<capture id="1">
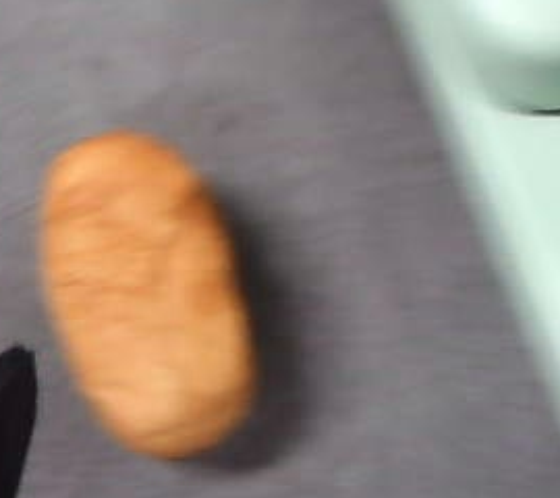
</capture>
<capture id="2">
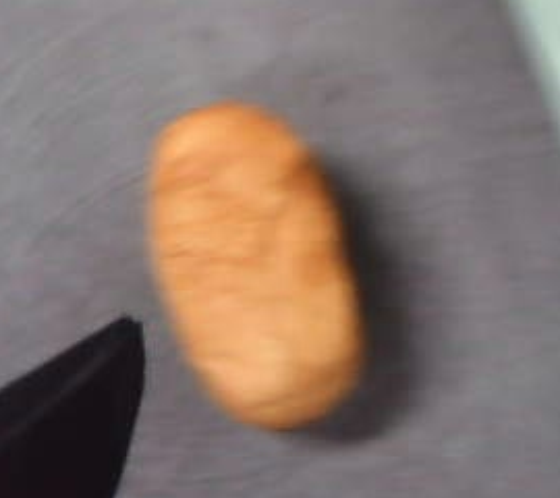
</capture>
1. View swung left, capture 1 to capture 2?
yes
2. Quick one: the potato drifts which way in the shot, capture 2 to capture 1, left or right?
left
